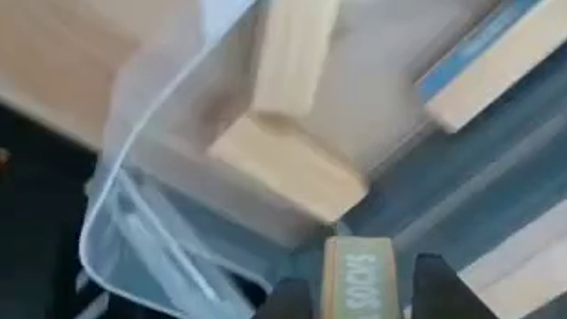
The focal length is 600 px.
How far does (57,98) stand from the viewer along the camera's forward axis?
23.4cm

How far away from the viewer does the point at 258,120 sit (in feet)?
0.784

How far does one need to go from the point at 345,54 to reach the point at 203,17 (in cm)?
7.7

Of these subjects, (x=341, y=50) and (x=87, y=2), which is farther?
(x=341, y=50)

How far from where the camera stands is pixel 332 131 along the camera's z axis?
0.896 ft

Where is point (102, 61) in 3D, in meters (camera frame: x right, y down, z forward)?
(-0.069, -0.037, 0.228)

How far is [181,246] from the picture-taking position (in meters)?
0.257

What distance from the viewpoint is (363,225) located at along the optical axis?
296mm

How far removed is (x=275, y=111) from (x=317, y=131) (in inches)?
1.65

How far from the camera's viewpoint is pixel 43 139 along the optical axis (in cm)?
24.5

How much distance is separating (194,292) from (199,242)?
2.8 centimetres

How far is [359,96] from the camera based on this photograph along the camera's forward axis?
0.262m

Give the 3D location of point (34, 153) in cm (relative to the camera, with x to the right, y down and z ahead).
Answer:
(-10.6, -0.2, 24.9)

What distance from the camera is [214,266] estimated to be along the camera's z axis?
26.2 centimetres

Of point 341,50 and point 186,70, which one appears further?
point 341,50

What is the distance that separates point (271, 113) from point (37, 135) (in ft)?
0.319

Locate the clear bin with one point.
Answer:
(212,107)

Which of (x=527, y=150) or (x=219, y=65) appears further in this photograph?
(x=527, y=150)
